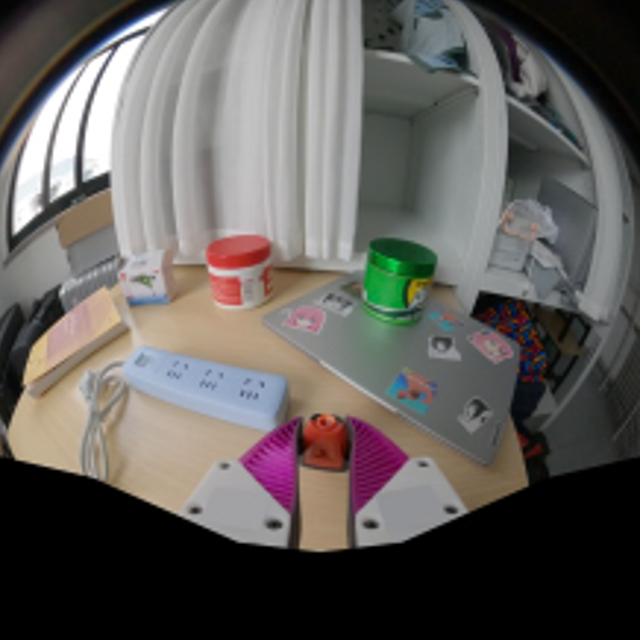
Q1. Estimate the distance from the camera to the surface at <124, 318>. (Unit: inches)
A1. 13.5 inches

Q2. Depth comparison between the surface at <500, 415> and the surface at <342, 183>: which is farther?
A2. the surface at <342, 183>

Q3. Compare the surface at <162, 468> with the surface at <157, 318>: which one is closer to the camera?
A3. the surface at <162, 468>

